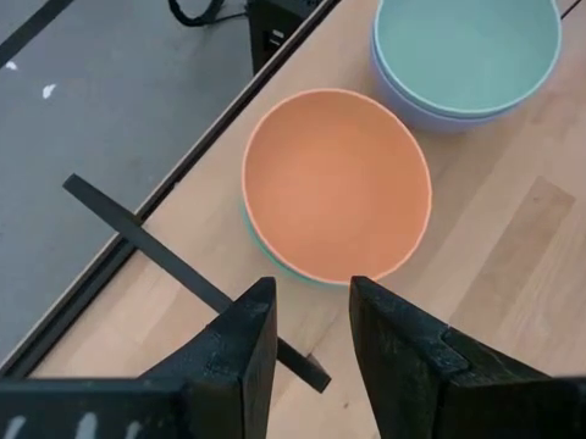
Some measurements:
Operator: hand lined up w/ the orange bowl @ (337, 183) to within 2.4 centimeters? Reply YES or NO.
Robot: NO
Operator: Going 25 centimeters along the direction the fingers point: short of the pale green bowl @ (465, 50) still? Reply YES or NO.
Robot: YES
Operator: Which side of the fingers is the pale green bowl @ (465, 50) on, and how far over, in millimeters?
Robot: Just about 164 millimeters to the right.
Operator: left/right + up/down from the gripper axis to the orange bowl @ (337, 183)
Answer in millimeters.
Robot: It's 37 millimeters to the right and 30 millimeters down in the gripper's frame.
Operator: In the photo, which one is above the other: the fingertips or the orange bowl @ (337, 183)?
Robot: In the photo, the orange bowl @ (337, 183) is above the fingertips.
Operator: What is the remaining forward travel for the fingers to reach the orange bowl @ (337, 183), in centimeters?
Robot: That'd be 24.2 centimeters.
